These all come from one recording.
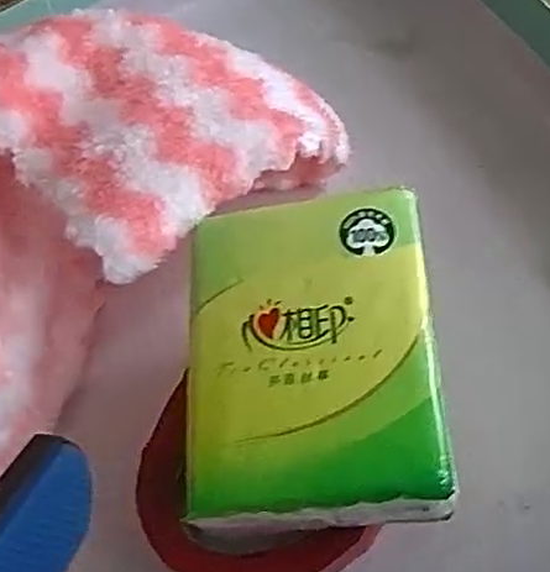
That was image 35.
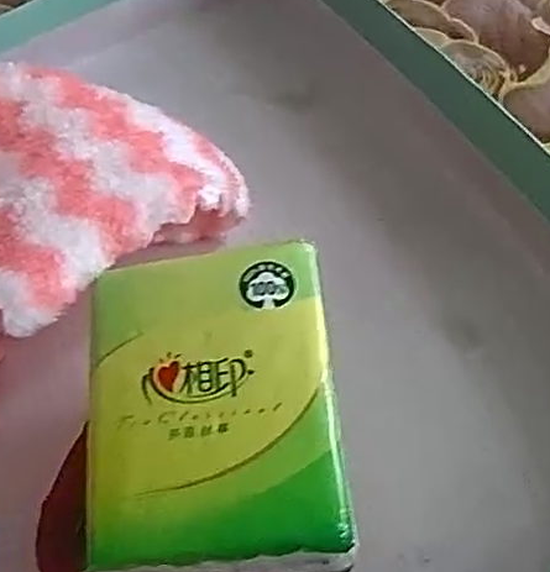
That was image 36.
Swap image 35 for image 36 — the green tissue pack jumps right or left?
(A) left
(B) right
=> (A)
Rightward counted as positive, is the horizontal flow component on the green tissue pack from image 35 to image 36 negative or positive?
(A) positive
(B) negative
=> (B)
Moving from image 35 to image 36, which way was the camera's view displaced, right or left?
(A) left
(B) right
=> (B)
